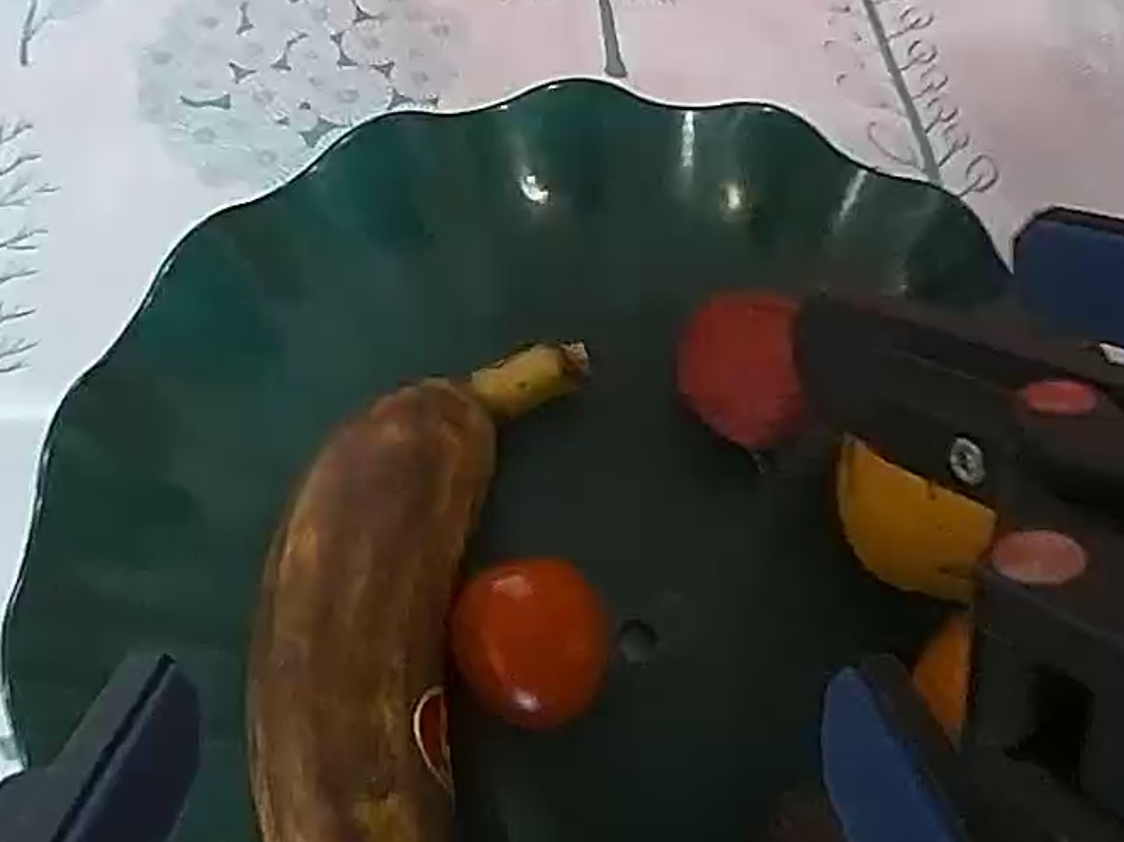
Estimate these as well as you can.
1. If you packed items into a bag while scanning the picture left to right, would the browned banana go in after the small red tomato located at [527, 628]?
no
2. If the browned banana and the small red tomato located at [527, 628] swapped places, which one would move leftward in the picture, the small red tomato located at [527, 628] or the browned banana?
the small red tomato
